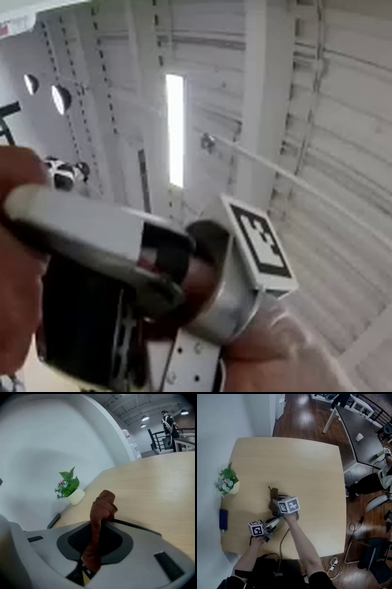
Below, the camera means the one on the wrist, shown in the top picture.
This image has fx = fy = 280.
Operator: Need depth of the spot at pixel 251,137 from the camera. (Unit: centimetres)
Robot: ~256.2 cm
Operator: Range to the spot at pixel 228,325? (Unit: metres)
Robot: ~0.149 m
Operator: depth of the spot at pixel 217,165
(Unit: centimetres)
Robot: ~348.7 cm
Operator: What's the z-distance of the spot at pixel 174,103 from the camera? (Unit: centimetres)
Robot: ~278.9 cm
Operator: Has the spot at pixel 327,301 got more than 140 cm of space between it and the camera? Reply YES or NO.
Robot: YES
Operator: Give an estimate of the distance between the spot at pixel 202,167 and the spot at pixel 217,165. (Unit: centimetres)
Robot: ~28.1 cm
